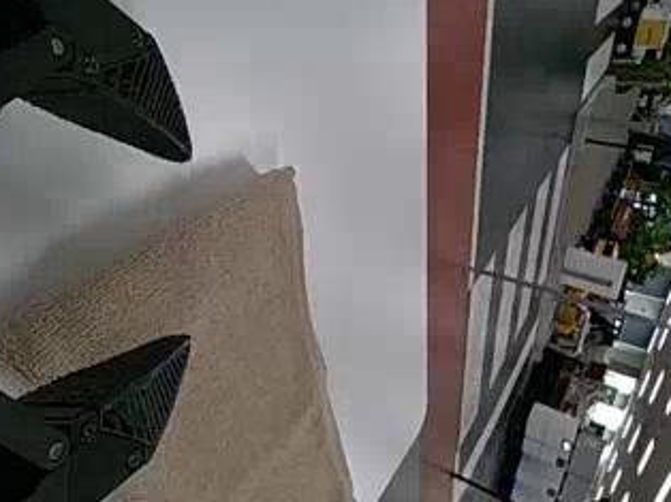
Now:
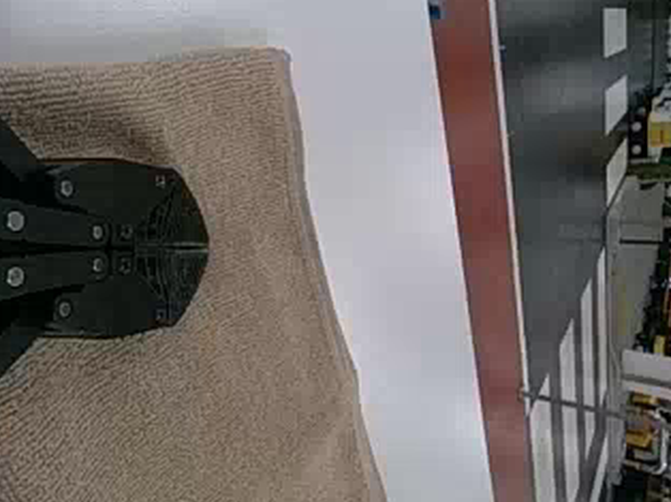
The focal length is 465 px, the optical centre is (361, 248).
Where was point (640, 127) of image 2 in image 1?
[630, 22]
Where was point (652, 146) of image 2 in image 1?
[638, 46]
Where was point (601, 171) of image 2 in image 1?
[582, 66]
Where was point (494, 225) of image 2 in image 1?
[466, 94]
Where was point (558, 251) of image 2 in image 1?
[525, 137]
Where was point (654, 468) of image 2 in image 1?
[571, 352]
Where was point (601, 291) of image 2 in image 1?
[558, 185]
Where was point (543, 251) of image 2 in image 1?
[510, 134]
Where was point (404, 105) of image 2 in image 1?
out of view
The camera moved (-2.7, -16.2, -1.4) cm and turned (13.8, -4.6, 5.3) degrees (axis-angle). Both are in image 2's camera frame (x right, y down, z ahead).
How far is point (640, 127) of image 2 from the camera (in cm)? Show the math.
Match in image 1: (630, 22)
Lens distortion: small
Corrected for the turn = (630, 22) rotated by (-13.8, 4.6, -5.3) degrees = (639, 117)
Parallax in y = 117 - 127 = -10 px
Pixels from centre = 117 - 248 = -131 px
Depth = (focal length · move down - pixels from centre · move ahead) / parallax = (465 · (-16.2) - (-131) · (-1.4)) / (-10) = (-7533 - 183.4) / (-10) = -7716.4 / (-10) = 771.6 cm
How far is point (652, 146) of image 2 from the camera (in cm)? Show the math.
Match in image 1: (638, 46)
Lens distortion: small
Corrected for the turn = (638, 46) rotated by (-13.8, 4.6, -5.3) degrees = (652, 137)
Parallax in y = 137 - 146 = -9 px, too small to triangulate
Depth ≈ 751.2 cm
